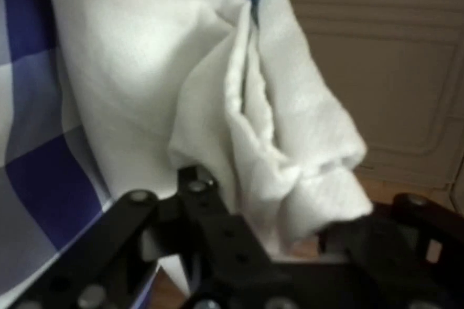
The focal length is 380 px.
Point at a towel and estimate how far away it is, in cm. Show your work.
Position in the image: (203, 93)
Edges: (84, 126), (299, 26)
Apparent span = √((299 - 84)² + (126 - 26)²) = 237 px
Real span ≈ 9.1 cm
Depth = focal length · real span / apparent span = 380 · 9.1 / 237 = 14.6 cm
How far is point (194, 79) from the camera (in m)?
0.141
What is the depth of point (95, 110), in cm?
15.3
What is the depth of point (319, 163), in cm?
11.7
